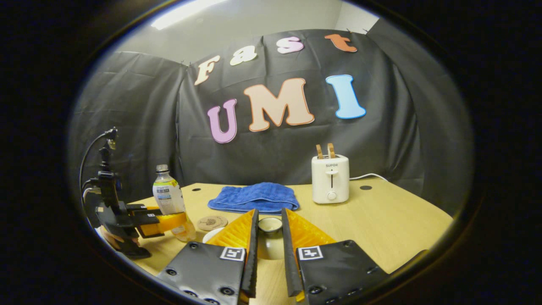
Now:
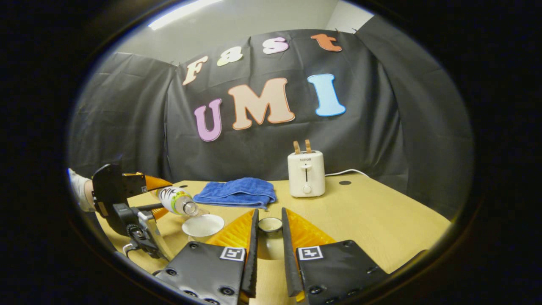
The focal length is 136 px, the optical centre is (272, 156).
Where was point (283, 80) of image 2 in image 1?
[301, 81]
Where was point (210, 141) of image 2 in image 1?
[224, 143]
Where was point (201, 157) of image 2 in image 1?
[215, 160]
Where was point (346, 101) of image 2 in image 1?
[366, 103]
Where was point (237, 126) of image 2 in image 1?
[254, 127]
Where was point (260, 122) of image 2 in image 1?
[278, 123]
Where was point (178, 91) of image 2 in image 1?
[189, 91]
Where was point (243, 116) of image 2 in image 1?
[260, 118]
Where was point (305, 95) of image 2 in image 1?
[324, 97]
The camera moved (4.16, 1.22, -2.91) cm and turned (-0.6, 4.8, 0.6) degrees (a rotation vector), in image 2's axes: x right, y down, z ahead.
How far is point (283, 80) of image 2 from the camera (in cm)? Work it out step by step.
Same point in image 1: (301, 81)
Lens distortion: too large to triangulate
Depth ≈ 73.1 cm
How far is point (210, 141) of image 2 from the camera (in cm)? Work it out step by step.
Same point in image 1: (224, 143)
Lens distortion: too large to triangulate
Depth ≈ 91.2 cm
